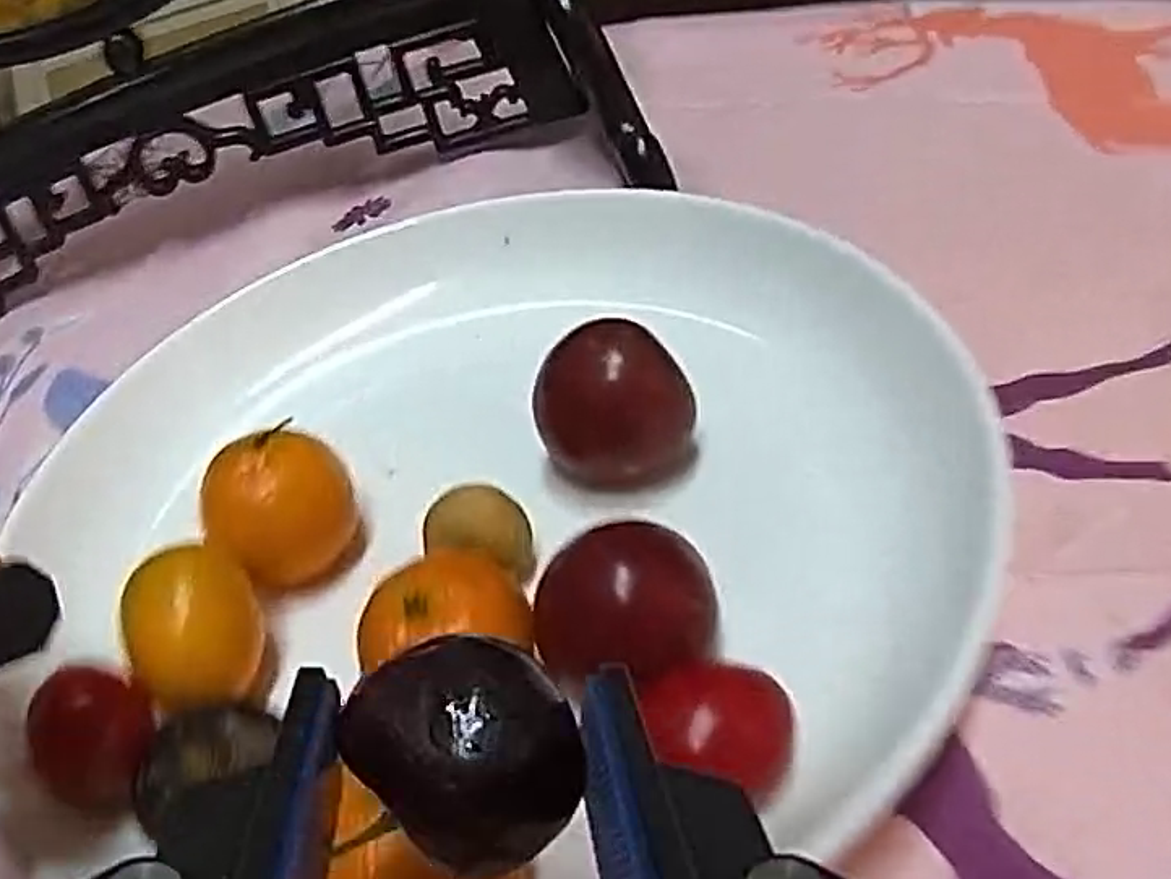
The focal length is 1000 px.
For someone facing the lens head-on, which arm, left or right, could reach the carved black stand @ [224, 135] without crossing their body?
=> right
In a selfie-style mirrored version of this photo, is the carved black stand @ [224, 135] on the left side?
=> no
